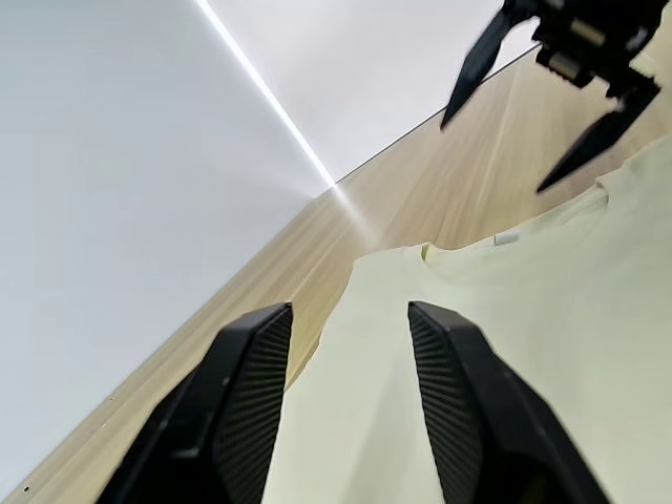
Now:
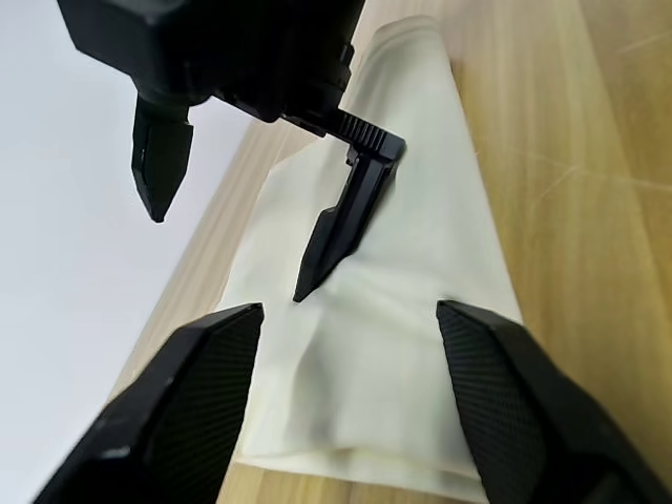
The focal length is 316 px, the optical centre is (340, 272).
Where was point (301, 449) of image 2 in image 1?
out of view
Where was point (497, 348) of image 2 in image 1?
on the gripper
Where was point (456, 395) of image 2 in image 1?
on the gripper
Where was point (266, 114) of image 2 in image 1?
moved
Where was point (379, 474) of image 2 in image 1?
out of view
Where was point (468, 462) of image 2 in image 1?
on the gripper
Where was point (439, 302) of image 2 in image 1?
on the gripper
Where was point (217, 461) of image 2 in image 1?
on the gripper
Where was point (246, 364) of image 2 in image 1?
on the gripper
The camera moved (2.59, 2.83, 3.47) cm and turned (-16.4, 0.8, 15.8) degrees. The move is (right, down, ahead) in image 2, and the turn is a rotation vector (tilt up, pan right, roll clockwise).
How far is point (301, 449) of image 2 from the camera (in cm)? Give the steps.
Match in image 1: out of view, so can't triangulate
Estimated depth ≈ 12.3 cm
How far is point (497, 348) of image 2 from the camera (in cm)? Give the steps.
Match in image 1: it moves with the camera, so can't triangulate
Estimated depth ≈ 6.6 cm
